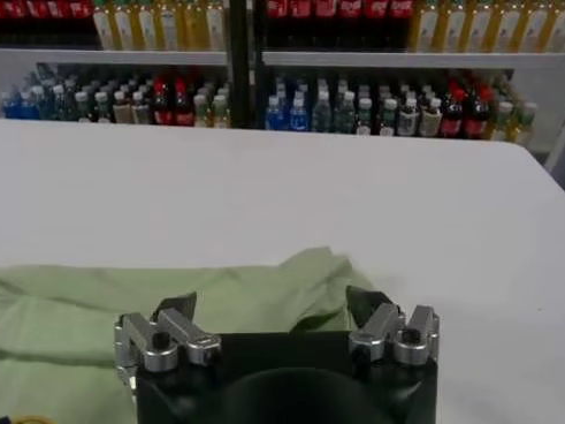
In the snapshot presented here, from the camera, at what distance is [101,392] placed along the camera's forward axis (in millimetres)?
238

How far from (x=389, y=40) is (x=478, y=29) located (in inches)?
9.56

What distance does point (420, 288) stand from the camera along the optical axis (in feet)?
1.064

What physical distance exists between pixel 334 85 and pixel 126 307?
4.029 ft

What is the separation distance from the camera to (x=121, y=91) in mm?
1319

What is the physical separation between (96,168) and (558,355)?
1.593 ft

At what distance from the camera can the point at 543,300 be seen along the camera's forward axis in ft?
1.045

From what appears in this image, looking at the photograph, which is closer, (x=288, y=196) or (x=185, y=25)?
(x=288, y=196)

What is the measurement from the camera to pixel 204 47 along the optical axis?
120.6cm

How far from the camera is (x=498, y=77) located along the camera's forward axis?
1380mm

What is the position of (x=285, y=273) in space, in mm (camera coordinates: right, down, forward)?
(2, 51, 318)

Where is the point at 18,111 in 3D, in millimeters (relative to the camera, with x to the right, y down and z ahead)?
(-970, -370, 1350)

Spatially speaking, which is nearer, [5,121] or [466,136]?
[5,121]

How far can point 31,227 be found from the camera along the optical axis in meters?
0.364

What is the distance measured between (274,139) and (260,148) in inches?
1.12

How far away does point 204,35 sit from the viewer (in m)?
1.190

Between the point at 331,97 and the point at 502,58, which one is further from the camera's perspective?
the point at 331,97
